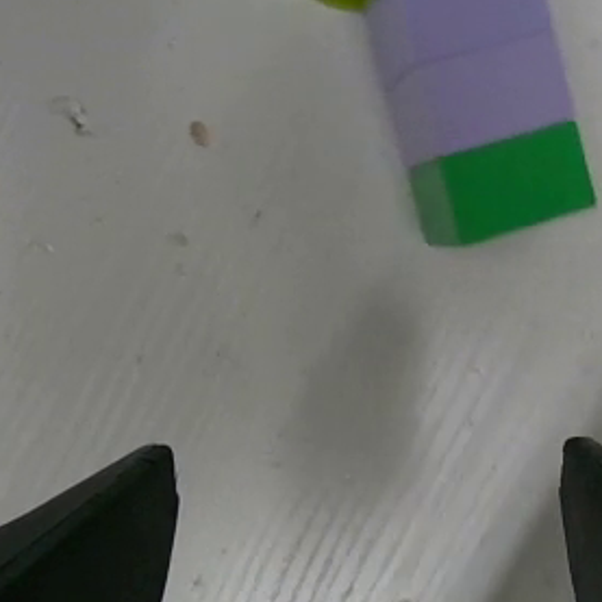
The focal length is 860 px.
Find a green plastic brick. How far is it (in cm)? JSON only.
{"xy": [507, 185], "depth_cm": 18.0}
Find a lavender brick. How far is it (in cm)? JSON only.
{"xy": [468, 1], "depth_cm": 17.4}
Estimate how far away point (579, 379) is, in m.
0.22
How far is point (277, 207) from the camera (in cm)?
20.3
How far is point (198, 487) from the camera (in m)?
0.21
